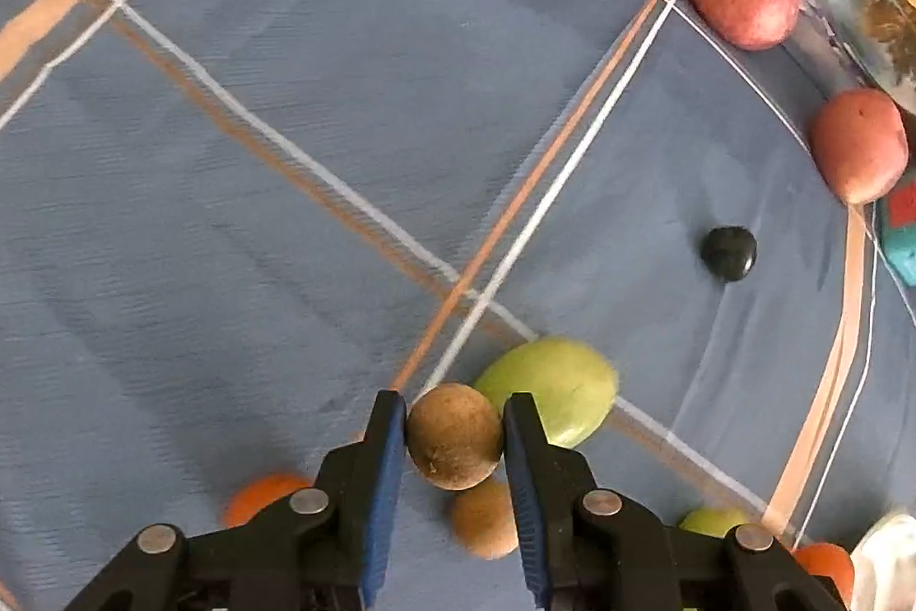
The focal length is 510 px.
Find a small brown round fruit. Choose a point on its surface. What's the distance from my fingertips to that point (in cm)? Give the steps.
Where the fingertips would meet: at (446, 402), depth ~ 13.1 cm
Small brown round fruit: at (455, 434), depth ~ 10.5 cm
Forward = object depth - fingertip depth = 10.5 - 13.1 = -2.6 cm
Right of the fingertips ~ 0.2 cm
Down from the fingertips ~ 0.0 cm
Straight-line distance = sqrt(forward**2 + right**2 + down**2) = sqrt((-2.6)**2 + 0.2**2 + 0.0**2) = 2.6 cm
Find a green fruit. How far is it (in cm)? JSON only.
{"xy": [569, 378], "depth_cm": 15.1}
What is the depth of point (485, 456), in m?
0.107
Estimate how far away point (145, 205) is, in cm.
15.3
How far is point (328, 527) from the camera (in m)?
0.072
